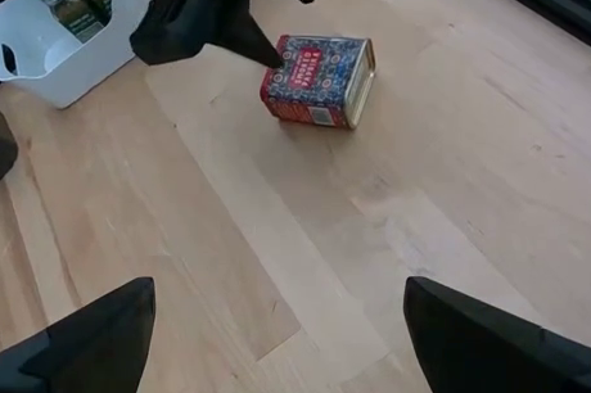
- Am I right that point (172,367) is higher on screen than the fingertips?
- No.
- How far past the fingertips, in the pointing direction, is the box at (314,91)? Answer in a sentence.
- The box at (314,91) lies ahead of the gripper tips, along the gripper axis, by 260 mm.
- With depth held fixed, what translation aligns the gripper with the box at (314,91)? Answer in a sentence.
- In the wrist camera view, aligning the jaws with the box at (314,91) takes a move of 51 mm to the right and 35 mm up.
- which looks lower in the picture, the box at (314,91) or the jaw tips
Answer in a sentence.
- In the picture, the jaw tips appear lower than the box at (314,91).
